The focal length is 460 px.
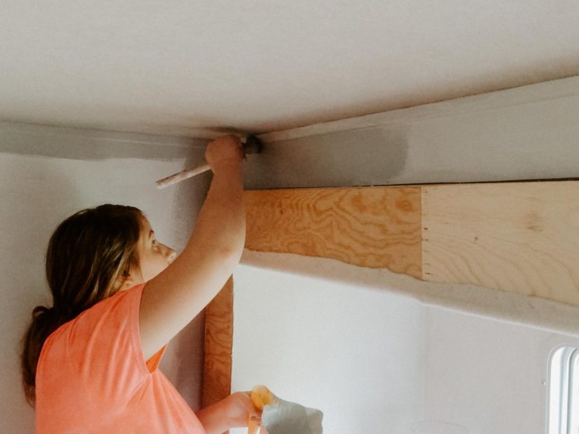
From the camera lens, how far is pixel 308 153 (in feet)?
4.77

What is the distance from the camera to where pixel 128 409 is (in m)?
1.18

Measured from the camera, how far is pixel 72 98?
1083mm

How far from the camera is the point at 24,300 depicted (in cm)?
147

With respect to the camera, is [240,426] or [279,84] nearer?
[279,84]

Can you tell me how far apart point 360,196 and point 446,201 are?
25cm

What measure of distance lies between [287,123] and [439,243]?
2.13 ft

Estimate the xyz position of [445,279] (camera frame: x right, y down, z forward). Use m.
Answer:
(0.30, 0.12, 0.93)

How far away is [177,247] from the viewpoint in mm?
1759

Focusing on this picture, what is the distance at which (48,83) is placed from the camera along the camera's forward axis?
0.94 metres

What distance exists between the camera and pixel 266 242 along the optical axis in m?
1.50

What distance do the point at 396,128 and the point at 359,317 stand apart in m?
1.54

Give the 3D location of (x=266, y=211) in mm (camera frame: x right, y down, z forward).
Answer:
(-75, -18, 1513)

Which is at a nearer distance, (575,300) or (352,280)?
(575,300)

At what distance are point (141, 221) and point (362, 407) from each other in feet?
5.78

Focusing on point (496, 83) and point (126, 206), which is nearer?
point (496, 83)

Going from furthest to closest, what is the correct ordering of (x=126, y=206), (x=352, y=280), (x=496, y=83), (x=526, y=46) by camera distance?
1. (x=126, y=206)
2. (x=352, y=280)
3. (x=496, y=83)
4. (x=526, y=46)

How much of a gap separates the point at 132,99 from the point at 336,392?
1846mm

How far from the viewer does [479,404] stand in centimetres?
252

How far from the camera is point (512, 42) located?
70 centimetres

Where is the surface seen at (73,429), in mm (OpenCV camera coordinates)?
(-508, 500, 1062)

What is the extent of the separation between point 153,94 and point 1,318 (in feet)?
3.10

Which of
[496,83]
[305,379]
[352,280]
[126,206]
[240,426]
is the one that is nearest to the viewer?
[496,83]
